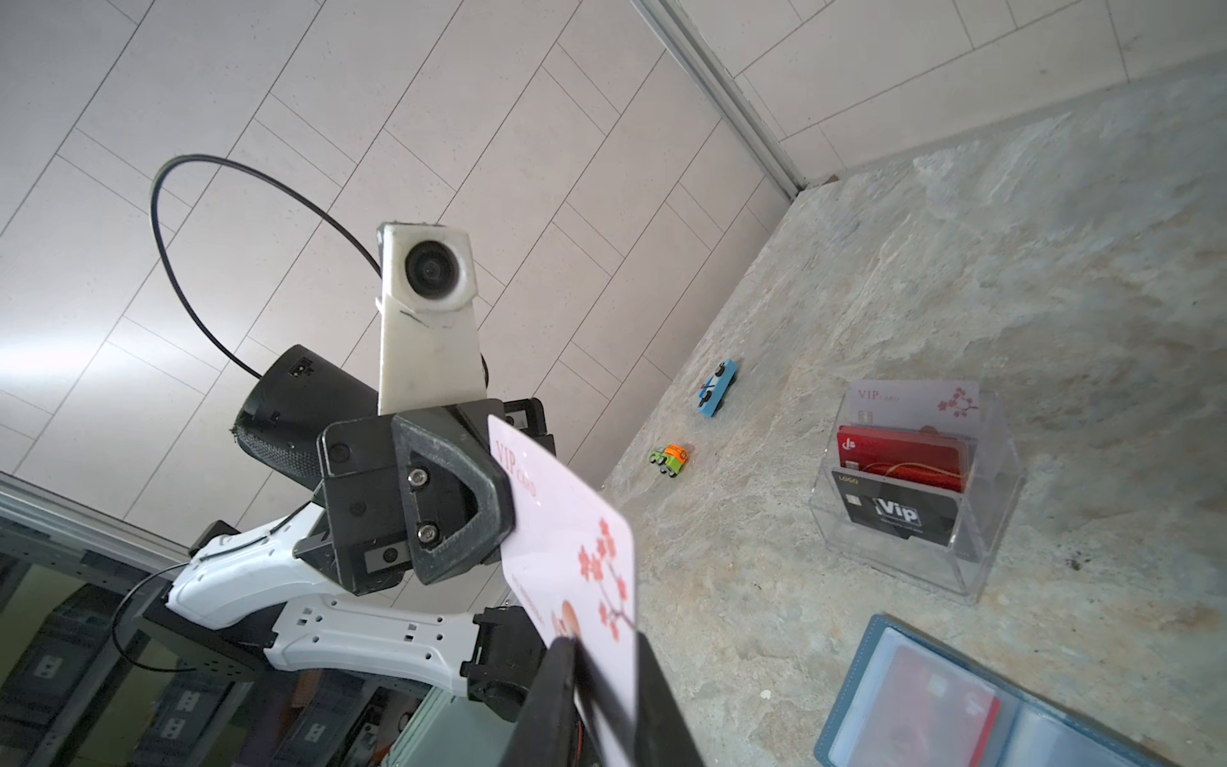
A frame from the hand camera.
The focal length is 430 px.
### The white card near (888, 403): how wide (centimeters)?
around 3.4 centimeters

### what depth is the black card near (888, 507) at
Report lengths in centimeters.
around 31.8 centimeters

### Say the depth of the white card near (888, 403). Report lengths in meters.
around 0.329 meters

